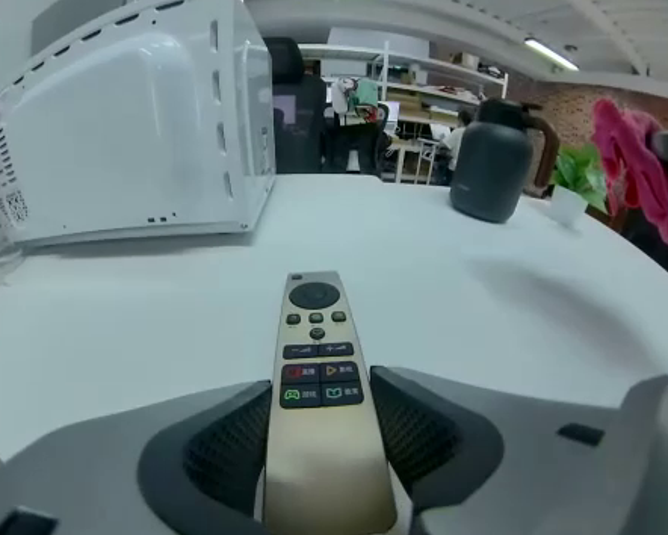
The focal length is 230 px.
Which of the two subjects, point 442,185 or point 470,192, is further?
point 442,185

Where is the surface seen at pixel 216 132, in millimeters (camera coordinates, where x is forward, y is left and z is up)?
(167, 102, 119)

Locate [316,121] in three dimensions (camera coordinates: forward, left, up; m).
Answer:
(0.735, 0.058, 0.528)

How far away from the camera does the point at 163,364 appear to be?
120mm

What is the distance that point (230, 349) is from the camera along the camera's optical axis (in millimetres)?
137

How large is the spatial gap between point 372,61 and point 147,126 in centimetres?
372.5

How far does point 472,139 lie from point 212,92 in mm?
402

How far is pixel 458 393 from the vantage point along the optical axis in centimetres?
6.6

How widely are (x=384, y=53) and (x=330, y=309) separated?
340.7cm

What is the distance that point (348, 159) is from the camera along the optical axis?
5.510 ft

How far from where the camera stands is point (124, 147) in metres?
0.15

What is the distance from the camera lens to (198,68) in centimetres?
13.3

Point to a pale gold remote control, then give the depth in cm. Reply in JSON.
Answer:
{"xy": [319, 407], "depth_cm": 8.7}

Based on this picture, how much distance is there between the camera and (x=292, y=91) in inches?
26.54

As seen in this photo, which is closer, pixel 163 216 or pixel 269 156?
pixel 163 216

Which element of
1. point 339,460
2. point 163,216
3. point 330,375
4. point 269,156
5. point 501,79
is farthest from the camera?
point 501,79

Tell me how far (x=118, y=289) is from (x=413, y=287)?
0.921 feet

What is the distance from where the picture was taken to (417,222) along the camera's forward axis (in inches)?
12.95
